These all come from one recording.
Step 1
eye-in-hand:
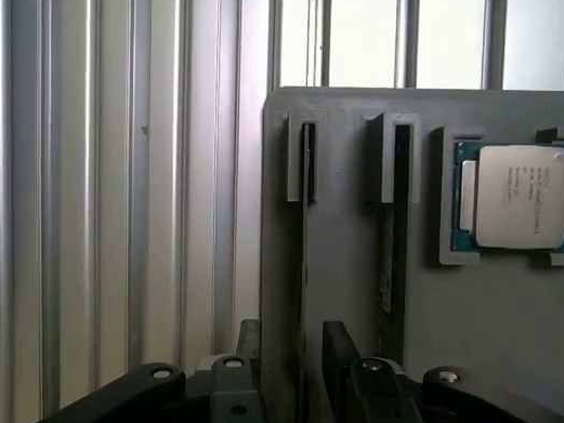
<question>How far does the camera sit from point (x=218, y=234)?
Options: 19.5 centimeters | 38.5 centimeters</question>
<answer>19.5 centimeters</answer>
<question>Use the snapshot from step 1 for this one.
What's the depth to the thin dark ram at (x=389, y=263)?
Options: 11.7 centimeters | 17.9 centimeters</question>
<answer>17.9 centimeters</answer>
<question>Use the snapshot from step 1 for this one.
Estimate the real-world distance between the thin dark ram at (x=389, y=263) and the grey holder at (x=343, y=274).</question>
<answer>2.1 centimeters</answer>
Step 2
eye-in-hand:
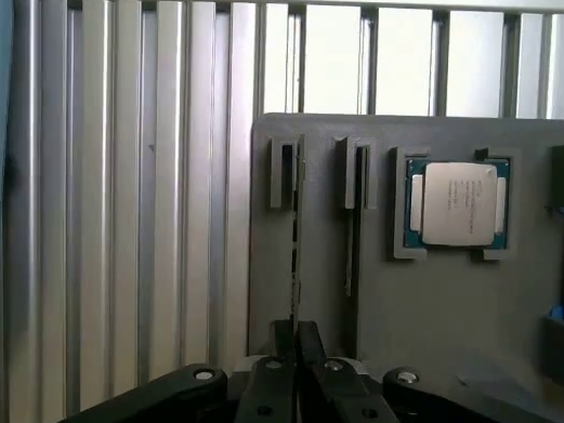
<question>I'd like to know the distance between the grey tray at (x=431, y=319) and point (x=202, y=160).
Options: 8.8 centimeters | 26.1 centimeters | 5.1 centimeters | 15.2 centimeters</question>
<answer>15.2 centimeters</answer>
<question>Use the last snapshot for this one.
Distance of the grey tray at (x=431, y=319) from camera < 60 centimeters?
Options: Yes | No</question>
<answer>Yes</answer>
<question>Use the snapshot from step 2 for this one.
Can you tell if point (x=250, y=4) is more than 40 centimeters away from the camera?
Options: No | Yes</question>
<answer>No</answer>
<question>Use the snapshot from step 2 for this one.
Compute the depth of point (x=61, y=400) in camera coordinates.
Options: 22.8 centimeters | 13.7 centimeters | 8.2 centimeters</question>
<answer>22.8 centimeters</answer>
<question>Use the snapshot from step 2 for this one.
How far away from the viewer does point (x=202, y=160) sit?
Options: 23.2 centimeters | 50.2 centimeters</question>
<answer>23.2 centimeters</answer>
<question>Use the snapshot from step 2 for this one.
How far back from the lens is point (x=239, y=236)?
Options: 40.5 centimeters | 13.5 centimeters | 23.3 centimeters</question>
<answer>23.3 centimeters</answer>
